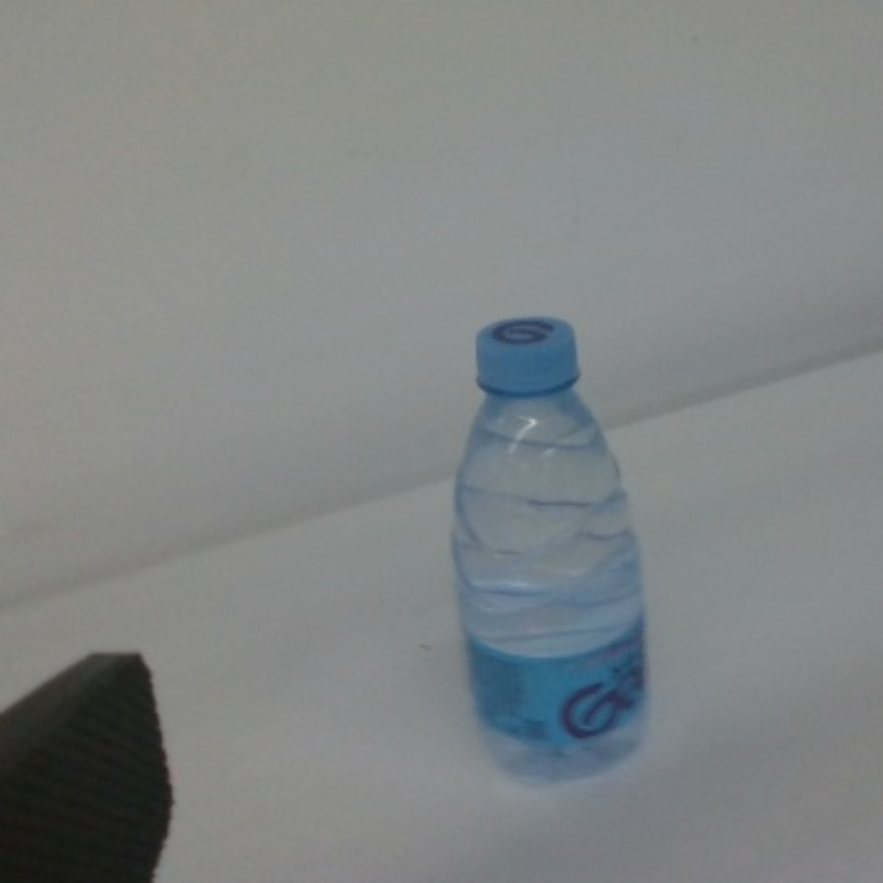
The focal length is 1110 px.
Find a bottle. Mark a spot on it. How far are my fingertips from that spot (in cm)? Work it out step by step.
Where the fingertips would meet: at (589, 730), depth ≈ 11.9 cm
Bottle: at (543, 535), depth ≈ 34.8 cm
Ahead = object depth - fingertip depth = 34.8 - 11.9 = 22.9 cm
Right of the fingertips ≈ -0.7 cm
Down from the fingertips ≈ -0.1 cm
Distance = √(ahead² + right² + down²) = √(22.9² + (-0.7)² + (-0.1)²) = 22.9 cm
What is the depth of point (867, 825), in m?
0.370
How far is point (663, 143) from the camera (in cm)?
64.1
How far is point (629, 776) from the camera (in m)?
0.399
